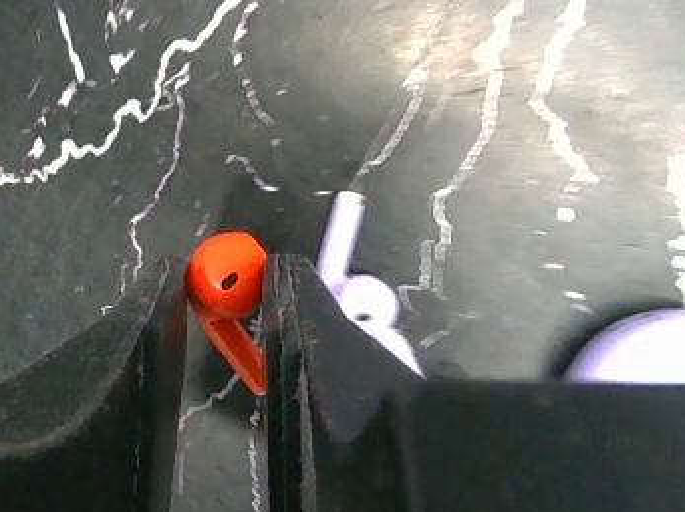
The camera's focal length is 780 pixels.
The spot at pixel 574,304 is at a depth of 17.9 cm.
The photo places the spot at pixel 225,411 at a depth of 18.8 cm.
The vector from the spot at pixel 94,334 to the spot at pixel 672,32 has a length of 13.6 cm.
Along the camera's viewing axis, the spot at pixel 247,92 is 17.5 cm out.
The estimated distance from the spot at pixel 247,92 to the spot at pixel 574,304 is 8.7 cm.
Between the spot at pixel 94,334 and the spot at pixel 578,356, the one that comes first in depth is the spot at pixel 94,334.
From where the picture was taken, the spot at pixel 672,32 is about 16.9 cm away.
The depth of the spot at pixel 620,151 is 17.3 cm.
